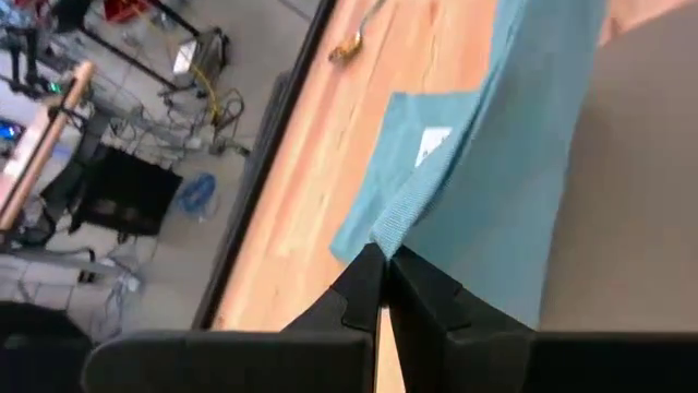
(1) Find the real distance, not the image one, between point (609, 60) and point (93, 258).
Solution: They're about 332.2 centimetres apart.
(2) Depth-wise, point (93, 258) or point (470, 325): which comes first?
Solution: Point (470, 325), I think.
(3) Which is the more distant of point (609, 60) and point (264, 297)?
Solution: It's point (264, 297).
(4) Is point (57, 295) in front of point (454, 45), as seen from the camera? Return a boolean.
Solution: False
(5) Where along the depth axis is point (311, 72), counting from the camera?
Solution: Its depth is about 59.0 centimetres.
(6) Find the distance between point (454, 45) and point (264, 297).
Solution: Roughly 40.2 centimetres in a straight line.
